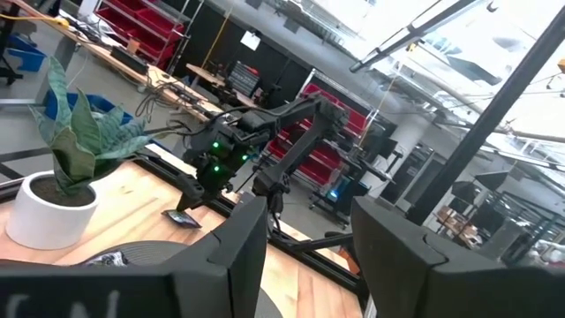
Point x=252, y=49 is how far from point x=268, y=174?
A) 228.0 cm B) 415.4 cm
B) 415.4 cm
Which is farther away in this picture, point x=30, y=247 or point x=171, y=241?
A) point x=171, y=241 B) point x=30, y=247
A) point x=171, y=241
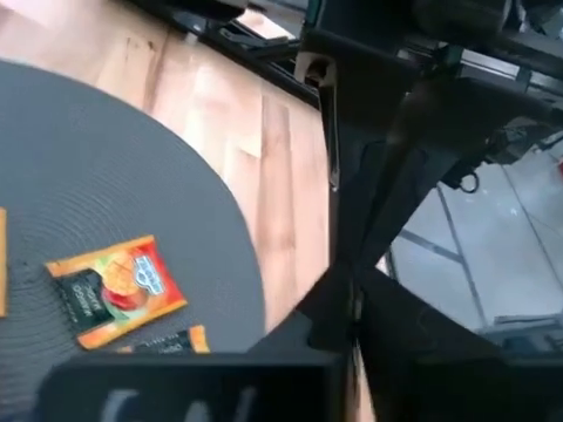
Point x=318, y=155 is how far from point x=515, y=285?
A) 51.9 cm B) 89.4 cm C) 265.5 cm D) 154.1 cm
C) 265.5 cm
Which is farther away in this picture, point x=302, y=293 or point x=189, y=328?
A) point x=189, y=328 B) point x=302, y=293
B) point x=302, y=293
